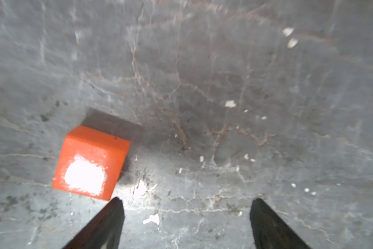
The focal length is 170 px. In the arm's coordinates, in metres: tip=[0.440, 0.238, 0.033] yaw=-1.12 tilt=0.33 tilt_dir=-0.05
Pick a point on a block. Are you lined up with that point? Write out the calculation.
Block: at (91, 162)
Spot straight below the gripper: (186, 185)
Gap right in the picture ~ -0.051 m
Gap up in the picture ~ 0.027 m
Picture right, in the arm's axes = (cos(yaw), sin(yaw)) = (cos(-1.12), sin(-1.12)) = (0.436, -0.900)
Picture up, in the arm's axes = (-sin(yaw), cos(yaw)) = (0.900, 0.436)
Move = gap right * picture right + gap up * picture up = -0.051 * (0.436, -0.900) + 0.027 * (0.900, 0.436) = (0.002, 0.058) m
Goal = tip + move = (0.440, 0.238) + (0.002, 0.058) = (0.442, 0.296) m
Length of the move = sqrt(0.002**2 + 0.058**2) = 0.058 m
Lined up (within 0.02 m)? 0.058 >= 0.02, so no
